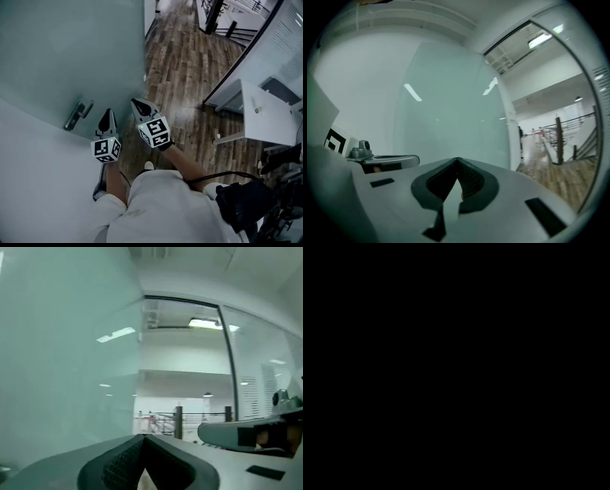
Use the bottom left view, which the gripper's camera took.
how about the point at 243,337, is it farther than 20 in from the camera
yes
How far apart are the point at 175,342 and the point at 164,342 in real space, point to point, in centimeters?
Looks like 27.4 cm.
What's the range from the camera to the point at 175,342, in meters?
Looks like 2.940 m.
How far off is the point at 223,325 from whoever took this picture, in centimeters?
Roughly 111.7 cm.
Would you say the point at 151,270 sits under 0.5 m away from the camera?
no
